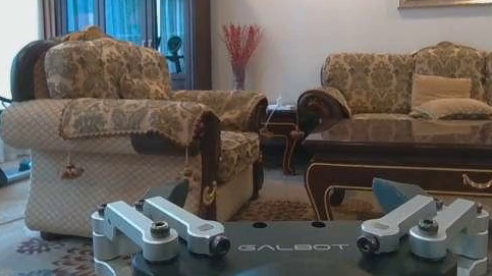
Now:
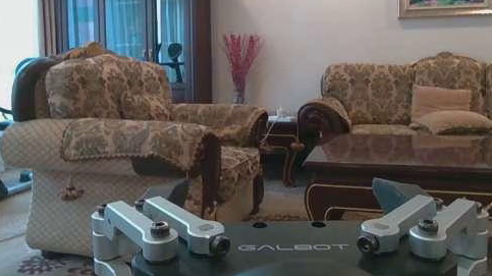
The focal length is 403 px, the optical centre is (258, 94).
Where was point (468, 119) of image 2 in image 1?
[467, 106]
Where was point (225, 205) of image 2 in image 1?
[225, 186]
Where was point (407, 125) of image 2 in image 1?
[407, 114]
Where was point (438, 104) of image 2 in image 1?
[438, 92]
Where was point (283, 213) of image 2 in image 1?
[283, 199]
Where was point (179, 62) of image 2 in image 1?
[179, 56]
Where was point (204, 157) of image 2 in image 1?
[203, 134]
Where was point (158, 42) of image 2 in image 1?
[157, 35]
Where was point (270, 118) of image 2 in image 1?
[270, 107]
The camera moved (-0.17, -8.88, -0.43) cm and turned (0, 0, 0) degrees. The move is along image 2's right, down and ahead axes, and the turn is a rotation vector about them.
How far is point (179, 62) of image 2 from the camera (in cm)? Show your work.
In image 1: (179, 56)
Lens distortion: small
With the camera's turn undone = (179, 56) rotated by (0, 0, 0) degrees = (179, 56)
Disparity in y = 56 - 62 = -6 px, too small to triangulate
Depth ~ 372.7 cm
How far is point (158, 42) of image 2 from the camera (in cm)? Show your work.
In image 1: (157, 35)
Lens distortion: small
With the camera's turn undone = (157, 35) rotated by (0, 0, 0) degrees = (157, 35)
Disparity in y = 35 - 42 = -7 px, too small to triangulate
Depth ~ 373.4 cm
